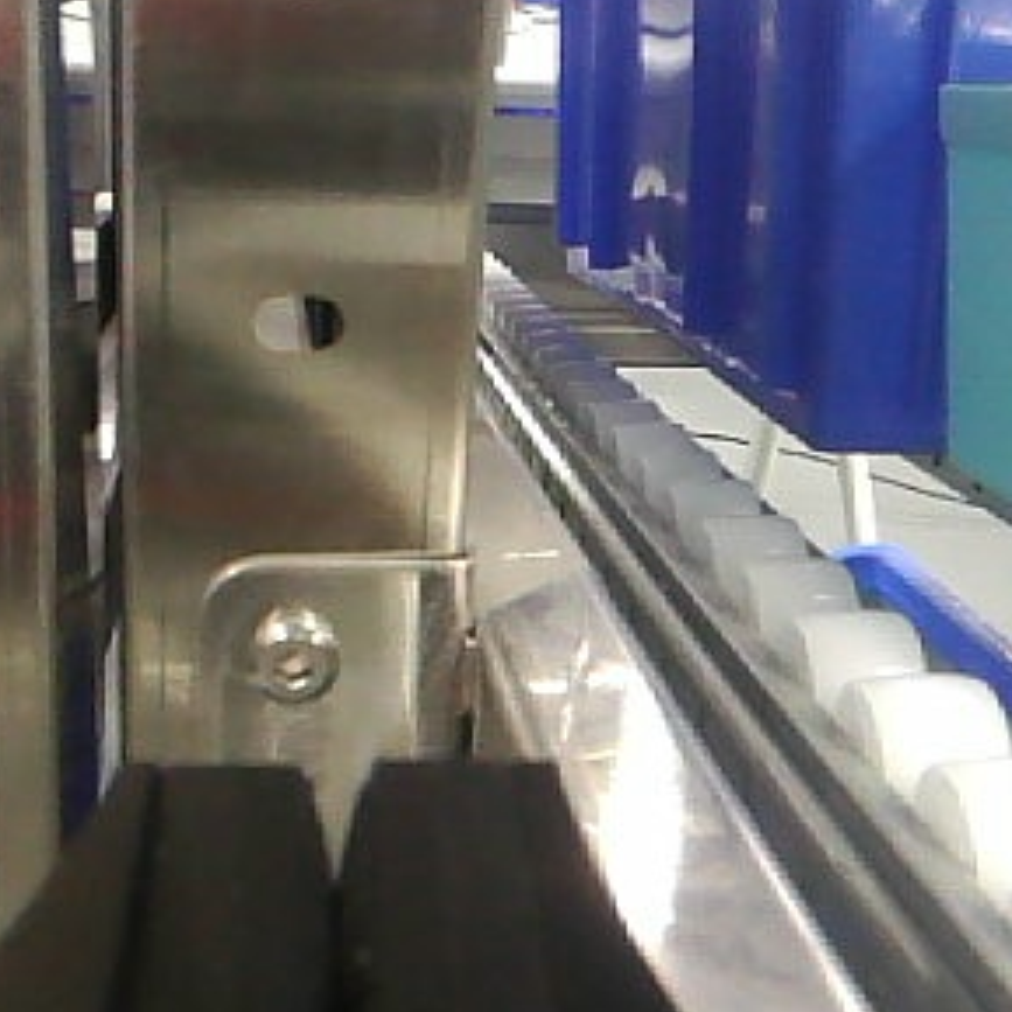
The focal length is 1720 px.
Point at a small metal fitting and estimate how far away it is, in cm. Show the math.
Position in the image: (299, 660)
Endpoints: (295, 607), (295, 702)
Size in the image = 702 − 607 = 95 px
Real size ≈ 1.4 cm
Depth = focal length × real size / size in the image = 1720 × 1.4 / 95 = 25.3 cm
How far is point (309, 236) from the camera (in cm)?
22.2
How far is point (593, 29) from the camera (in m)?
0.722
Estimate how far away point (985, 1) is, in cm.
46.3
